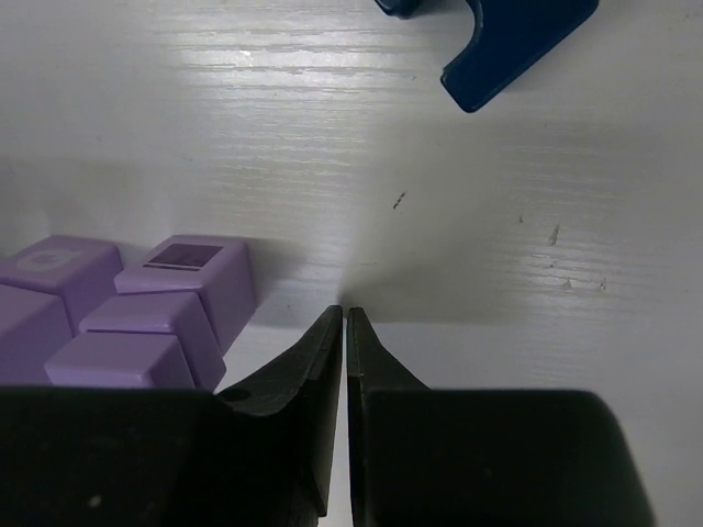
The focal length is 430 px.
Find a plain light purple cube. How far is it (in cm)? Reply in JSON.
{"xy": [174, 313], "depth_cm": 11.2}
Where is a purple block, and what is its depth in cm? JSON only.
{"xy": [96, 359], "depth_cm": 10.3}
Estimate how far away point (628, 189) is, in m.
0.117
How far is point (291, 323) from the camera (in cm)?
16.0
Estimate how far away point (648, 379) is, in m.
0.143
